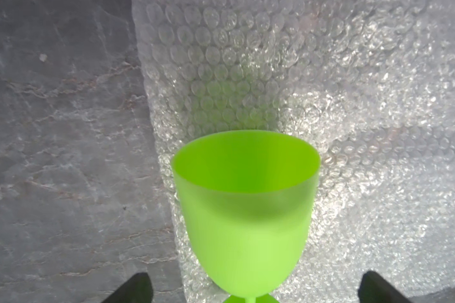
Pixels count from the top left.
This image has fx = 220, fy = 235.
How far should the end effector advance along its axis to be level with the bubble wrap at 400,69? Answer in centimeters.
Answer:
approx. 11.4cm
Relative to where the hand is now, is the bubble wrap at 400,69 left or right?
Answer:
right
